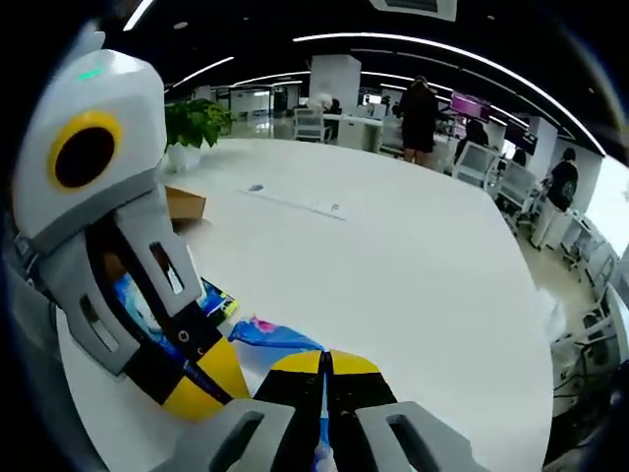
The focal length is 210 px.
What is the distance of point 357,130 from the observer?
8.552ft

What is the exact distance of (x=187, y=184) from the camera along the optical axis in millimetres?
529

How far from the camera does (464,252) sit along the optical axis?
338 millimetres

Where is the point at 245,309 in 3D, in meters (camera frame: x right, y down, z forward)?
(-0.093, 0.067, 0.229)

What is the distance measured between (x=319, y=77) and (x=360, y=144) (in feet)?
10.68

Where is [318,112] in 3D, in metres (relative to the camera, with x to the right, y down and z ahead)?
(-0.078, -2.151, 2.668)

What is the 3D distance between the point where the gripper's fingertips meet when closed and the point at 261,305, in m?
0.14

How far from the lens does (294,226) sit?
14.28 inches

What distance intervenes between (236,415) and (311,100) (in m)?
5.67

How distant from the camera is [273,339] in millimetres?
150

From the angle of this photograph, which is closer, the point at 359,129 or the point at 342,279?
the point at 342,279

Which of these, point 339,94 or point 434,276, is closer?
point 434,276

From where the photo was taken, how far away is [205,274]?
26.3cm

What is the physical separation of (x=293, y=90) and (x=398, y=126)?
387.5cm

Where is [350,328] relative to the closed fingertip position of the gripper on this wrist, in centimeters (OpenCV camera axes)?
(1.8, 2.9, 9.1)

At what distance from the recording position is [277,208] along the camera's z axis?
411mm

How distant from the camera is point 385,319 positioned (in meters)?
0.23

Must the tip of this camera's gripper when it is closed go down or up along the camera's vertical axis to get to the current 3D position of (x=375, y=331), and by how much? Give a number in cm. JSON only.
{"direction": "down", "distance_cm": 3.3}

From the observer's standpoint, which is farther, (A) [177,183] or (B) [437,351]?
(A) [177,183]

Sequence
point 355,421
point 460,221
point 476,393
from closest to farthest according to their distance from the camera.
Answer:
point 355,421 < point 476,393 < point 460,221

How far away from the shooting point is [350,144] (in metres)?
2.77

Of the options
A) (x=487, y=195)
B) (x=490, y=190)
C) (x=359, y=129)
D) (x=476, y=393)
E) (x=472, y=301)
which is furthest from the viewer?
(x=359, y=129)

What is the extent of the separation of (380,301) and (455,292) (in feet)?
0.41

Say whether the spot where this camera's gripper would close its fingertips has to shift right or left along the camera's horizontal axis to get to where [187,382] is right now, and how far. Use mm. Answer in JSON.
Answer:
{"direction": "left", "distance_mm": 73}

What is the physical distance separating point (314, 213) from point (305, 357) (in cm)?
33.3

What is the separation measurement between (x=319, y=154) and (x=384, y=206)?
1.480ft

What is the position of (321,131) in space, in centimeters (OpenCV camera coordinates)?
(-3.3, -186.9, 281.2)
